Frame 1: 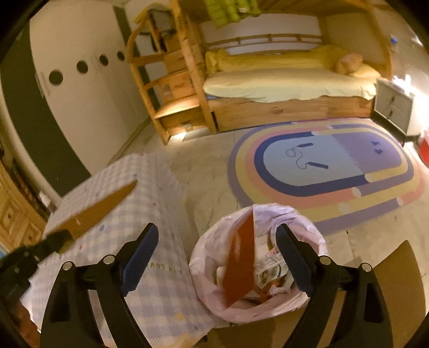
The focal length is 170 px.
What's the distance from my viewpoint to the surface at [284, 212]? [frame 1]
35.0 cm
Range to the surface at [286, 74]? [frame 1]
107.0 cm
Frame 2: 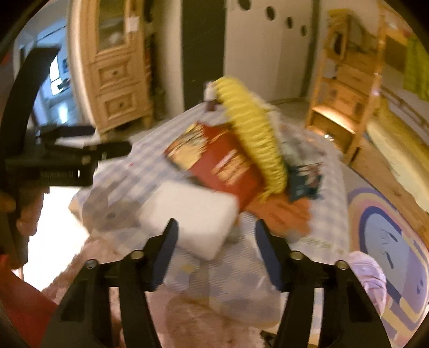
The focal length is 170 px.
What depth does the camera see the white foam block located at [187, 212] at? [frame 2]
16.6 cm
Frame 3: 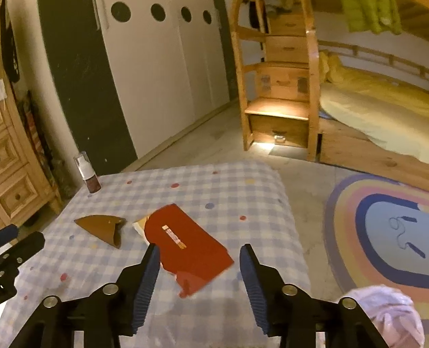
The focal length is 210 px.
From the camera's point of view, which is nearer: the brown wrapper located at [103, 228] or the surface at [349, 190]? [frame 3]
the brown wrapper located at [103, 228]
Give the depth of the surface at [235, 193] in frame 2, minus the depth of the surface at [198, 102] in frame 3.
-172.6 cm
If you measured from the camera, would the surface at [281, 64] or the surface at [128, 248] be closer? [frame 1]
the surface at [128, 248]
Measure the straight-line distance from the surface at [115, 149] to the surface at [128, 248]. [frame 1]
179.5 cm
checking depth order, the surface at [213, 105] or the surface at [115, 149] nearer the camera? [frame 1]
the surface at [213, 105]
